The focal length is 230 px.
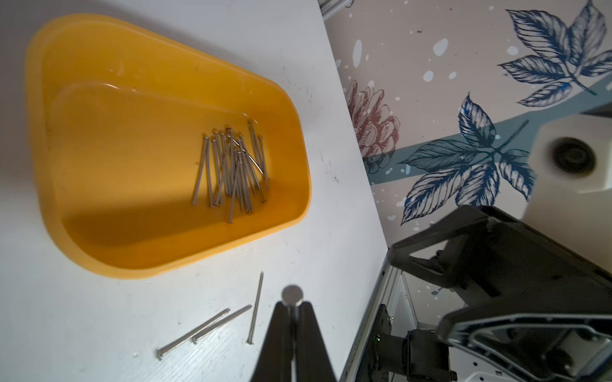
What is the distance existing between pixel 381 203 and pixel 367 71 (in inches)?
15.04

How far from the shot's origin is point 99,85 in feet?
0.597

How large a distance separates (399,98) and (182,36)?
55.5cm

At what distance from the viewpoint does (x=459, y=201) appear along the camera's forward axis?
0.646 meters

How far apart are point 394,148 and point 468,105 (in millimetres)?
195

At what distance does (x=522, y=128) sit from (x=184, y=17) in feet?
2.281

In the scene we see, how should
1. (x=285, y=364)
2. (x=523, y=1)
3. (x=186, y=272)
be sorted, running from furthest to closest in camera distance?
(x=523, y=1), (x=186, y=272), (x=285, y=364)

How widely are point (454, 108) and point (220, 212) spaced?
0.610m

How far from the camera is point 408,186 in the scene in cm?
69.9

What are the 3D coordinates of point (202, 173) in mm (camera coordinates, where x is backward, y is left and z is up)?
(-250, 115, 19)

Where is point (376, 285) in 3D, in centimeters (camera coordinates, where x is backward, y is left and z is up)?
(-61.6, -18.6, -23.2)

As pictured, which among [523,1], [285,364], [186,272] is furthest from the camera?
[523,1]

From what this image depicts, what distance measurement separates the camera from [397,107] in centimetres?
64.2

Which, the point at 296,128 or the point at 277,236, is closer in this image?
the point at 296,128

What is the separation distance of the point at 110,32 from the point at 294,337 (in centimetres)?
21.0

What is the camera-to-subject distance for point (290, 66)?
433 millimetres

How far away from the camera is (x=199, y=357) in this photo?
0.224 meters

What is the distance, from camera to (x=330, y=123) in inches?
21.07

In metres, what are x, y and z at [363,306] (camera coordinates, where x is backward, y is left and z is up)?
(-0.527, -0.127, -0.242)

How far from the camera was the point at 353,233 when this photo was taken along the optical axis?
1.788 ft

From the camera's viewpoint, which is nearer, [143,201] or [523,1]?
[143,201]

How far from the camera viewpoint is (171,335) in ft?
0.677
